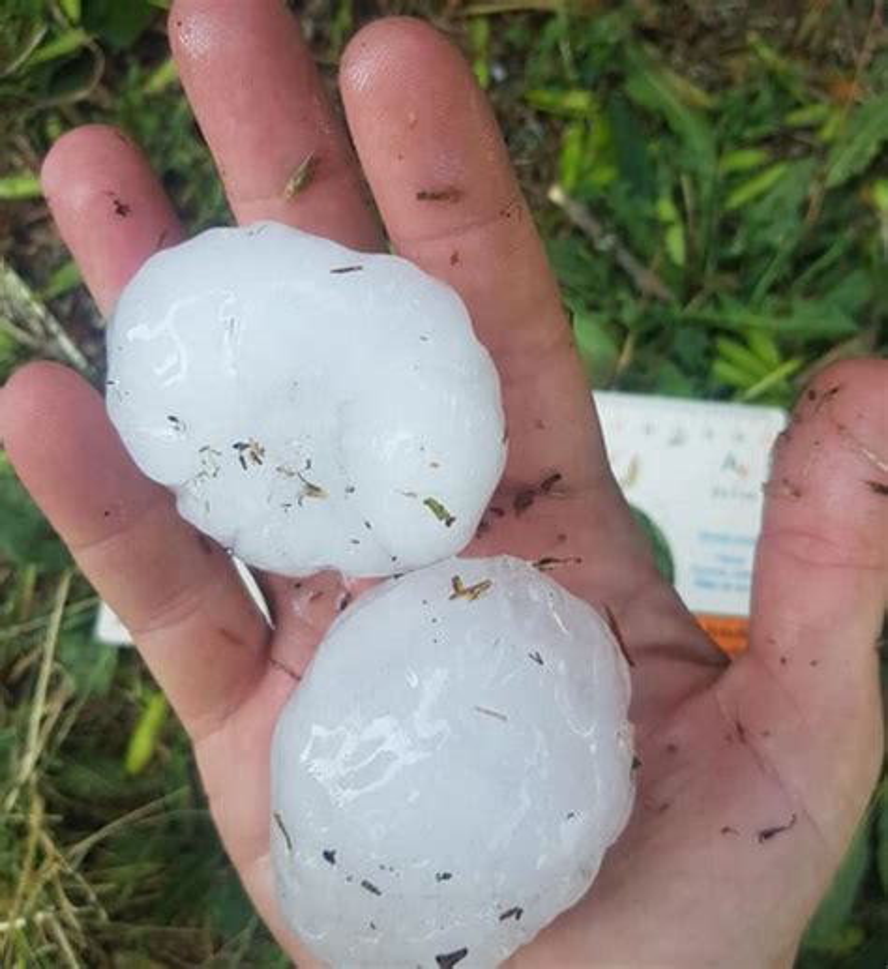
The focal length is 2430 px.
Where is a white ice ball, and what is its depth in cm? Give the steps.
Location: (306, 400)
Opposite edges: (118, 302), (486, 497)
Size in pixels = √((486 − 118)² + (497 − 302)²) = 416 px
Actual size ≈ 6.7 cm
Depth = focal length × actual size ÷ size in pixels = 2430 × 6.7 ÷ 416 = 39.1 cm
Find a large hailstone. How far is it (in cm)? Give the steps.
Location: (448, 767)
Opposite edges: (347, 966), (546, 580)
Size in pixels = √((546 − 347)² + (966 − 580)²) = 434 px
Actual size ≈ 6.8 cm
Depth = focal length × actual size ÷ size in pixels = 2430 × 6.8 ÷ 434 = 38.1 cm
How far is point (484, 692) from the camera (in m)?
0.382
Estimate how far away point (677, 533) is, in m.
0.506
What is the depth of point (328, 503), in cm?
39.6
